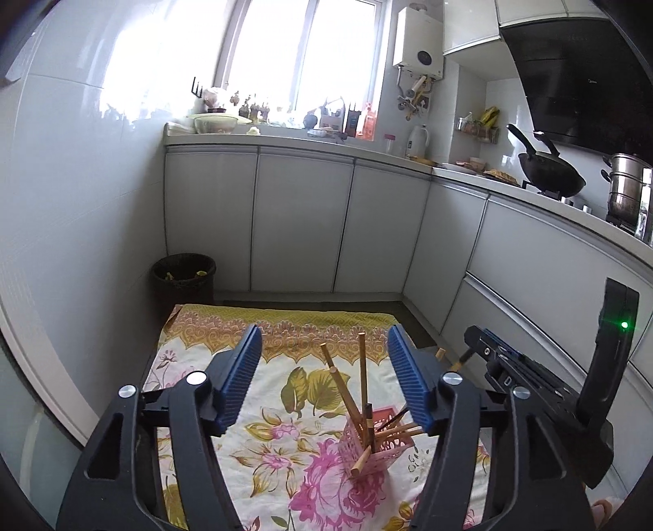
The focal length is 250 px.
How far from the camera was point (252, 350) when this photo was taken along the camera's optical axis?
10.0 cm

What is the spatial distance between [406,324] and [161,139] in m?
1.402

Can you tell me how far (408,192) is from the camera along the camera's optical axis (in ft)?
3.647

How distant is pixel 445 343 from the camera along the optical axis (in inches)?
39.37

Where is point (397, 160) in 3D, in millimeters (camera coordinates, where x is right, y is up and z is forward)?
(317, 477, 1026)

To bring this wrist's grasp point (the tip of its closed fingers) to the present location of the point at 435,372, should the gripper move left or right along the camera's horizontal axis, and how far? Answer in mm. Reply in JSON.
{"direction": "right", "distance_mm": 40}

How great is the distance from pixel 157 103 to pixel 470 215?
1.265m

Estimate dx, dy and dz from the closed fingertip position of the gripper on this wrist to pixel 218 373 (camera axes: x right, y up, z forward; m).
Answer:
(-0.039, -0.004, -0.051)

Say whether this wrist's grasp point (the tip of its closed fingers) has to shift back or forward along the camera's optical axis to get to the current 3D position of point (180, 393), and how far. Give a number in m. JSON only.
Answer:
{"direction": "back", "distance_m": 0.067}

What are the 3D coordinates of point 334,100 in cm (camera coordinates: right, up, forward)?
(5.1, 106.6, 135.9)

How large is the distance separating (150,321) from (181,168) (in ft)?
2.020

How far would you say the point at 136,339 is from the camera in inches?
25.05

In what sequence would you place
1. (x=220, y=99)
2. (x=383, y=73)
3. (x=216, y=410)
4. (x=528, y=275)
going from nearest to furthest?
(x=216, y=410)
(x=528, y=275)
(x=220, y=99)
(x=383, y=73)

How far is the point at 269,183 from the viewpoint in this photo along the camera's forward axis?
0.960m

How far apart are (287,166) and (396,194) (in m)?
0.512

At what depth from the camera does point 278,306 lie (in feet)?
3.887

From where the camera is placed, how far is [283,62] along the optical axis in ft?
4.072

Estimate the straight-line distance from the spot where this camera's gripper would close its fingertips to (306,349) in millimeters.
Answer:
440

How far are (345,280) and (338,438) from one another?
0.925 meters

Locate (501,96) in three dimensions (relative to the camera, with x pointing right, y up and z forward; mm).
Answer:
(1126, 1094, 1033)

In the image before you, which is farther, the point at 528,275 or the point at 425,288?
the point at 425,288

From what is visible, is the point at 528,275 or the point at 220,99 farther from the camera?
the point at 220,99

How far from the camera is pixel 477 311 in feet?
2.686

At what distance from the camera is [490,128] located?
1.142 m

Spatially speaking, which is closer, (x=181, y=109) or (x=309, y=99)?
(x=181, y=109)

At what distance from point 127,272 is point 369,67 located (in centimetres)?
184.3

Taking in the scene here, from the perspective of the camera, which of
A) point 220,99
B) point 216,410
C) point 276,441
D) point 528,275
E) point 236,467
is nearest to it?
point 216,410
